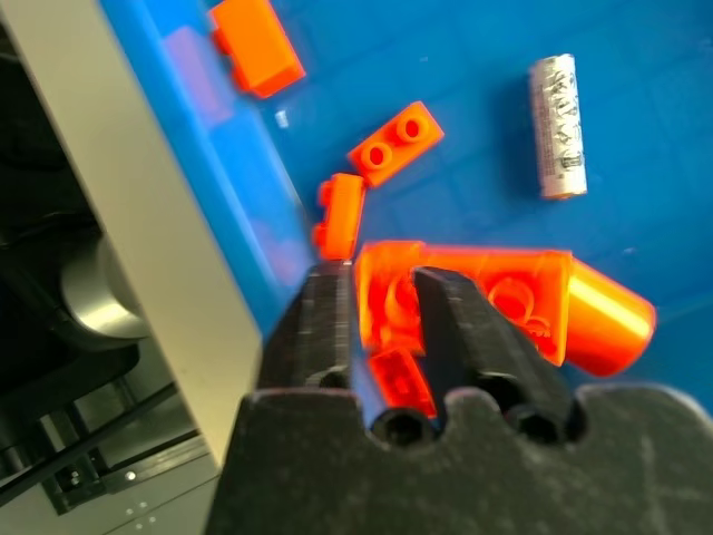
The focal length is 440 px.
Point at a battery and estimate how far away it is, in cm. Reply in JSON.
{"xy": [553, 78], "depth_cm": 15.1}
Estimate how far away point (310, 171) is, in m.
0.17
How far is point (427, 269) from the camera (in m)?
0.12
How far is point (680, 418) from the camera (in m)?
0.06
